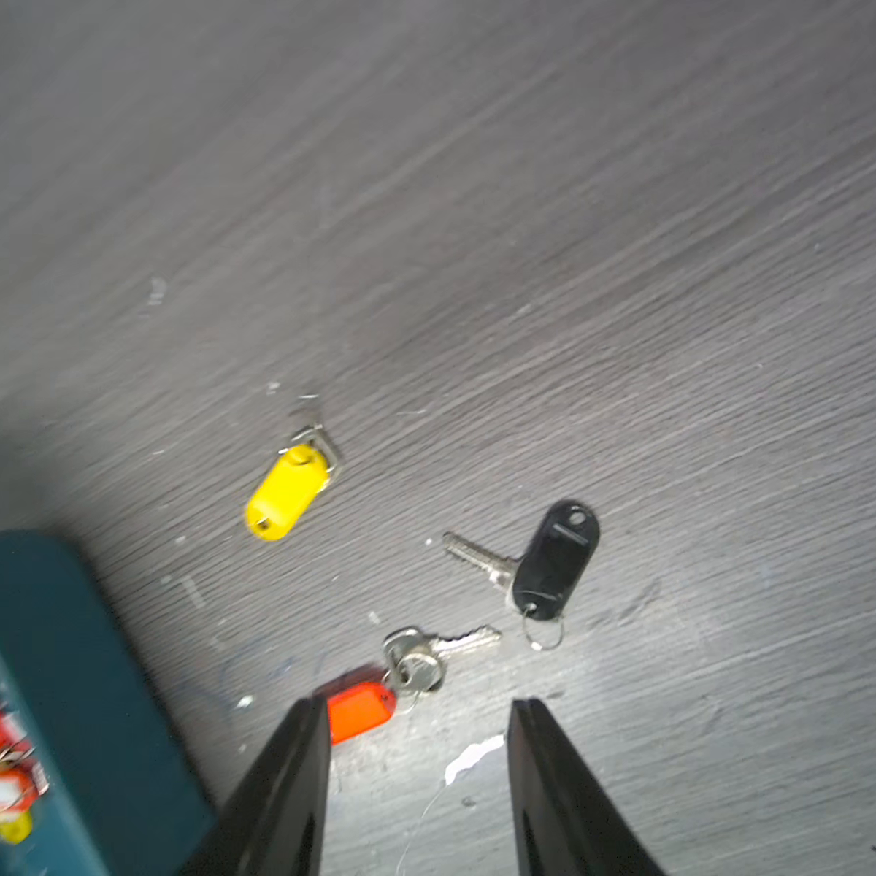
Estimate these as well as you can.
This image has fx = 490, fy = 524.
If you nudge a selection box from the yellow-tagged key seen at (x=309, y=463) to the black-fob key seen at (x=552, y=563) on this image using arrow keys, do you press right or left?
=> right
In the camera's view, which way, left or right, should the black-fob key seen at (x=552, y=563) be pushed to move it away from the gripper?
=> right
